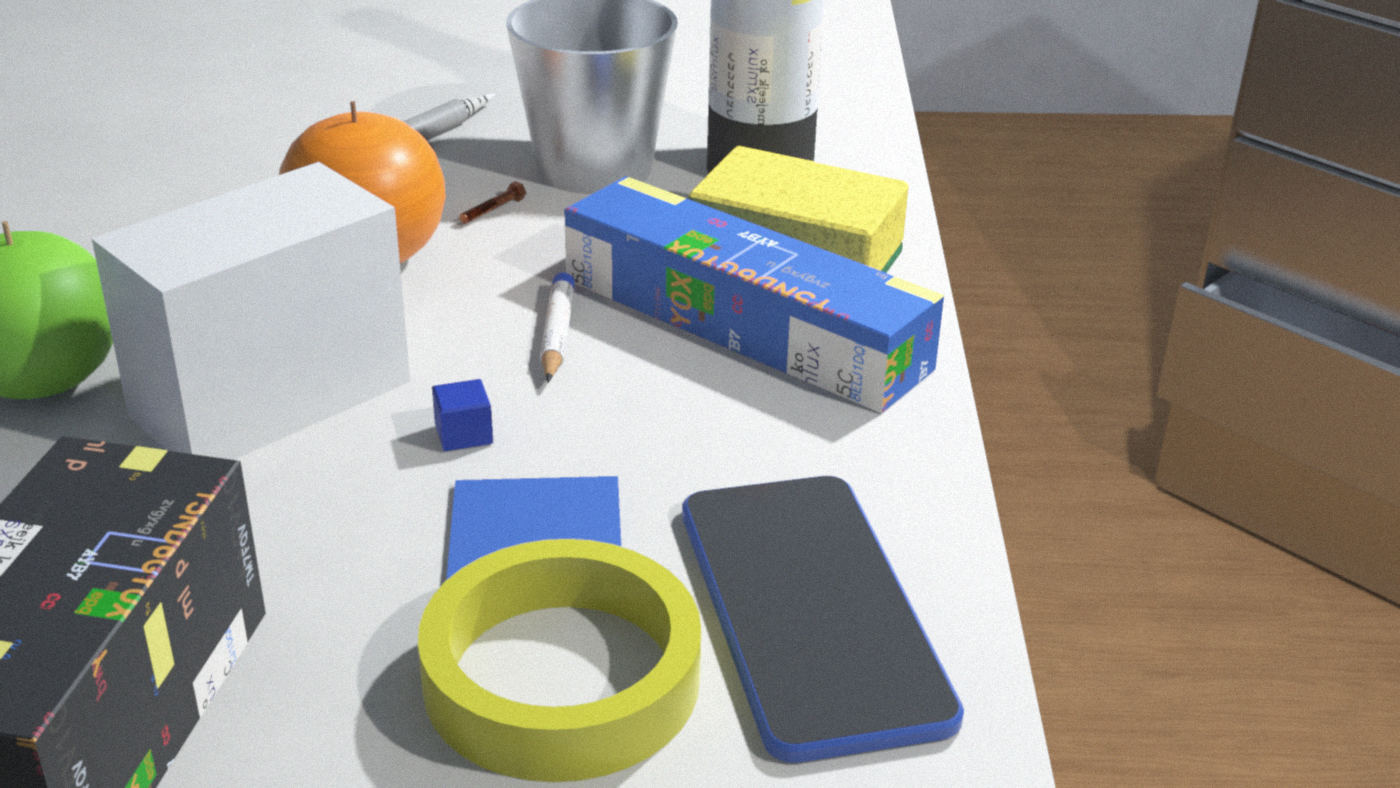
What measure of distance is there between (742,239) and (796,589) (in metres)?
0.214

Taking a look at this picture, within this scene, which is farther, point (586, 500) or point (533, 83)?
point (533, 83)

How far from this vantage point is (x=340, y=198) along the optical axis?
0.693m

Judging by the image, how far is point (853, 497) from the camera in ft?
2.156

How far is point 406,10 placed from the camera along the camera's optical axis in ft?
3.646

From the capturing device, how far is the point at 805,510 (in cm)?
65.0

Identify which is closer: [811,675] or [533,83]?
[811,675]

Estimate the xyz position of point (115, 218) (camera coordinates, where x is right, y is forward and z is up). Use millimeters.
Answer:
(-303, 857, 91)

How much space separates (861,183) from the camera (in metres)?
0.819

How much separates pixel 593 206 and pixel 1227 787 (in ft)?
3.521

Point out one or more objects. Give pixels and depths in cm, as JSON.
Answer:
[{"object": "pen", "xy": [557, 324], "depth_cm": 75.8}, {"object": "block", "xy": [255, 311], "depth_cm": 66.0}]

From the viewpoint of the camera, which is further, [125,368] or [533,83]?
[533,83]

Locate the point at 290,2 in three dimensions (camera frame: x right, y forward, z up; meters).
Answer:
(-0.277, 1.119, 0.265)

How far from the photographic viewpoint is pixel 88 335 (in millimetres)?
695

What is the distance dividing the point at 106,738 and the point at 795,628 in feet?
0.767

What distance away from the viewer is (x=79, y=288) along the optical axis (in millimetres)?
691

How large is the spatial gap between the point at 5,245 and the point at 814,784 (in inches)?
16.02

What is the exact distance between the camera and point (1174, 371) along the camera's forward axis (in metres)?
1.820
